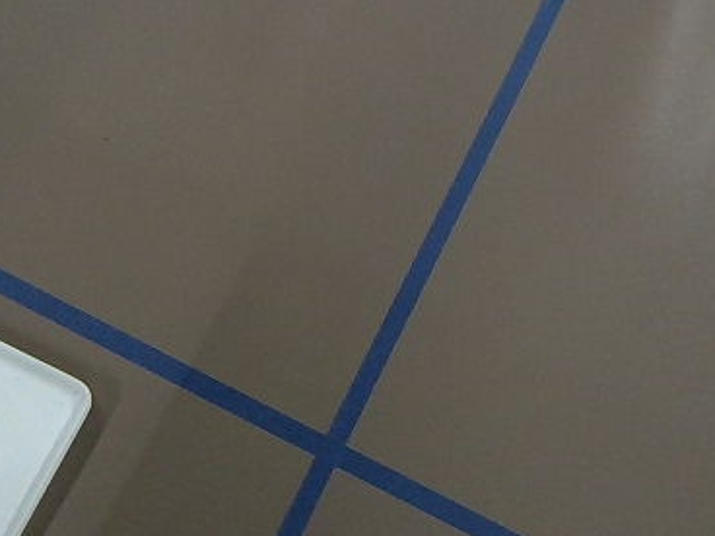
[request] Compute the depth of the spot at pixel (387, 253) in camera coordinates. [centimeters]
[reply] 43.6 cm.
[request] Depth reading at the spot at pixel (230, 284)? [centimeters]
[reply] 43.0 cm.
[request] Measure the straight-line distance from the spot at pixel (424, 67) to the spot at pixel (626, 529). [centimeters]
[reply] 24.1 cm.
